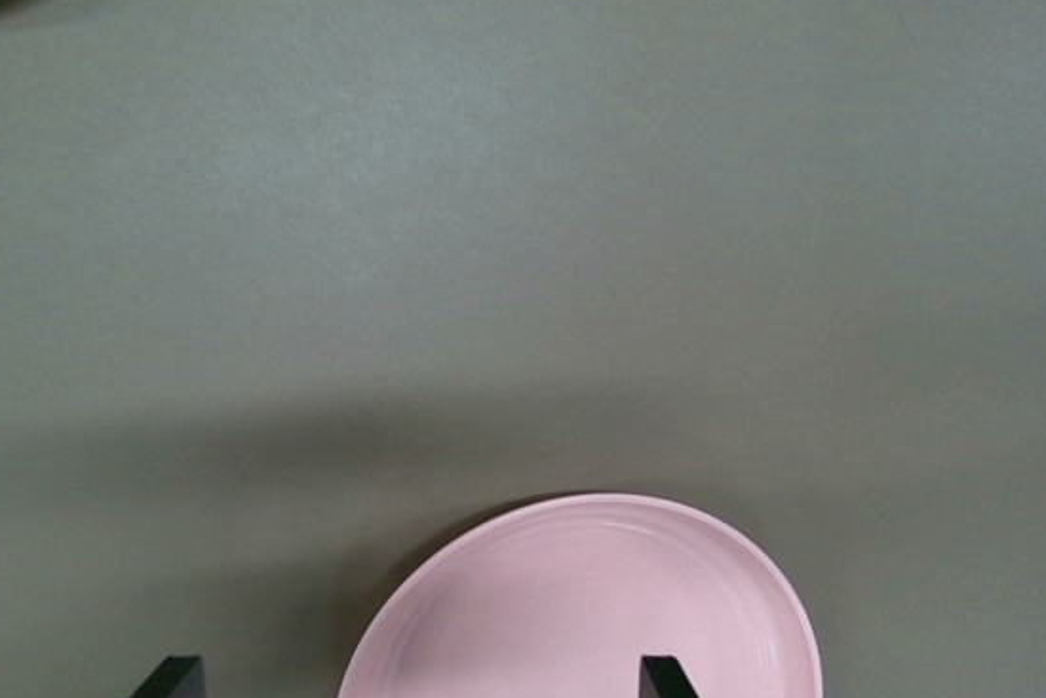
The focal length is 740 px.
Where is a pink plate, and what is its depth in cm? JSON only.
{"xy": [575, 681], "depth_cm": 30.5}
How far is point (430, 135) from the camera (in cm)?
26.6
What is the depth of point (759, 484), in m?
0.31
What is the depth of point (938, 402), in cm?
31.4
